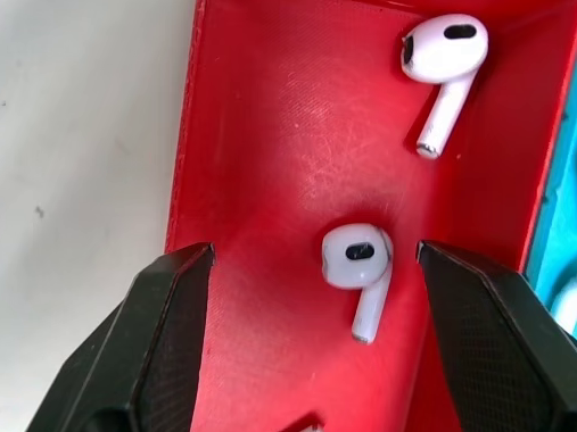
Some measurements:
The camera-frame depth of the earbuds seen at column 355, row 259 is 4.6 inches.
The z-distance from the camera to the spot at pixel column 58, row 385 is 2.4 inches.
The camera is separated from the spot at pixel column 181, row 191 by 4.7 inches.
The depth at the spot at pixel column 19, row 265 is 5.1 inches.
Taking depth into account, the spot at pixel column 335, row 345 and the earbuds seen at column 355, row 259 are 1.2 inches apart.
